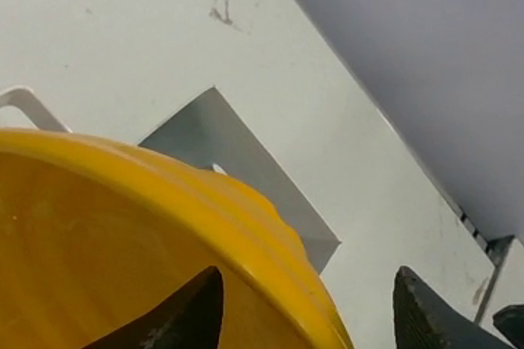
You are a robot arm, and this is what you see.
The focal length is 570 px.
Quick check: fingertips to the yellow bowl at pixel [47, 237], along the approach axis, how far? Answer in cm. about 2.7 centimeters
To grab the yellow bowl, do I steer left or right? left
